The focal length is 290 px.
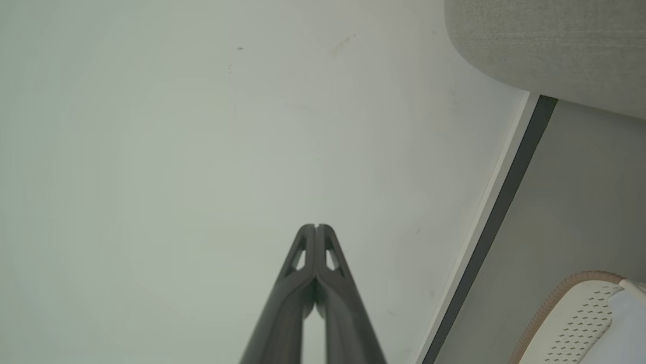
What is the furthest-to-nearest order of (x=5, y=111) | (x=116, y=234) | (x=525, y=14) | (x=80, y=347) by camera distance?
(x=80, y=347) > (x=116, y=234) > (x=5, y=111) > (x=525, y=14)

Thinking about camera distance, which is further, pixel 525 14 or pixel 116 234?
pixel 116 234

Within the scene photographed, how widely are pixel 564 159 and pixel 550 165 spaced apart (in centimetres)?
3.2

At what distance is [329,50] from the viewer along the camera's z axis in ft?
1.653

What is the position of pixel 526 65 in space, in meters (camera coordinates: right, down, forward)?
(0.185, -0.106, 0.266)

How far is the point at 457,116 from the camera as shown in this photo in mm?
568

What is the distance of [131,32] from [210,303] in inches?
23.73

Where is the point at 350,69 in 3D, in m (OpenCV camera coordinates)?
(0.046, -0.196, 0.518)

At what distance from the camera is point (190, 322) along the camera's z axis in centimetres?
71.6

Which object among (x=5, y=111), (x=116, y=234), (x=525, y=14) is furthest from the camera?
(x=116, y=234)

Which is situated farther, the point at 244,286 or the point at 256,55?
the point at 244,286

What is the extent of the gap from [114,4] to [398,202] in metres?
0.614

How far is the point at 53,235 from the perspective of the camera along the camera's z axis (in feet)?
1.919

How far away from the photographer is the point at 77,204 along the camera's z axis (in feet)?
1.851

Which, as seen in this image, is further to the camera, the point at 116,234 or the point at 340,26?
the point at 116,234

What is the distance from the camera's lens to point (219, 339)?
75.2 cm

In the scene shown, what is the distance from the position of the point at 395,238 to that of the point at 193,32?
1.860ft

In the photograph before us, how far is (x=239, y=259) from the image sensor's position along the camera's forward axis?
2.141 ft

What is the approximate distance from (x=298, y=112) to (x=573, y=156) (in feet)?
1.690

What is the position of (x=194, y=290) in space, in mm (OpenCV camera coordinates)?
(-324, 270, 676)

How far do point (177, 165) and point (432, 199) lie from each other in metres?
0.541

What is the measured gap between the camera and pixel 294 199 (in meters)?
0.605

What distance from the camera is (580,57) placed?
20.1 cm
